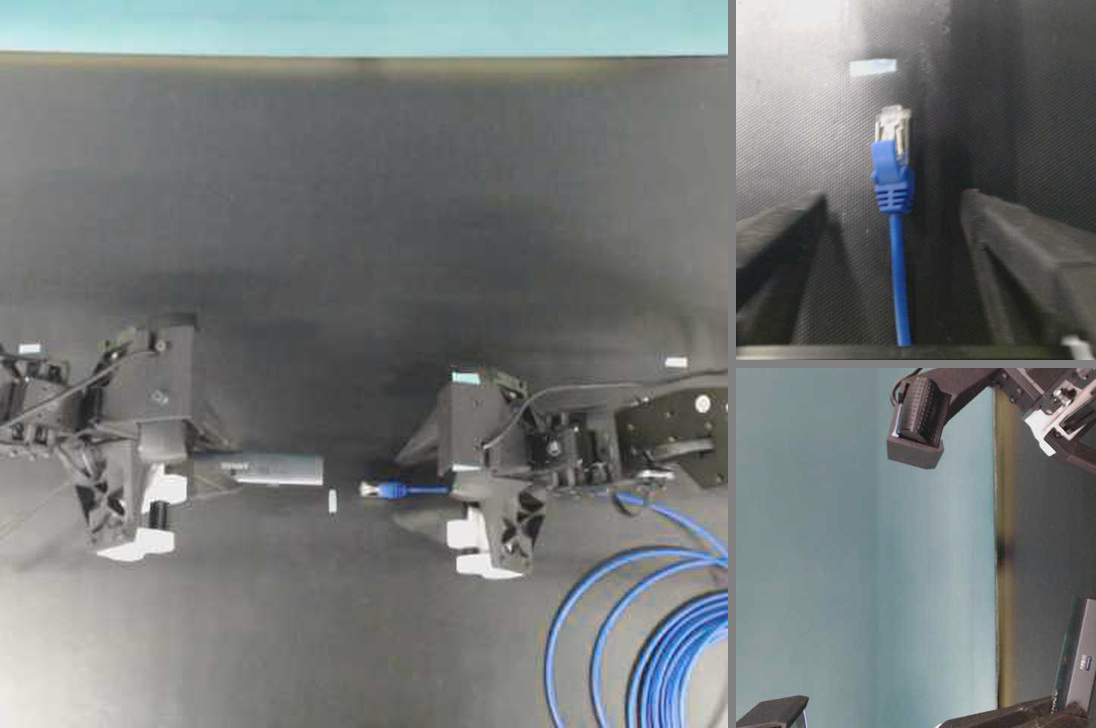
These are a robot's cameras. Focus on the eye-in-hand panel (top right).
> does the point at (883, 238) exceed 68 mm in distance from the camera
Yep
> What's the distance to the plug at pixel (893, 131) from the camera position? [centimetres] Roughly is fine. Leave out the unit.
16
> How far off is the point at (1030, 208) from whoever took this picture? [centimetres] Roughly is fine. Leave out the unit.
17
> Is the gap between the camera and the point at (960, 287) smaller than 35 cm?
Yep
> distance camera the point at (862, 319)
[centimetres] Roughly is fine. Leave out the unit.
16
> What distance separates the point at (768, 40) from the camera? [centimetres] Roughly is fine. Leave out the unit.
19
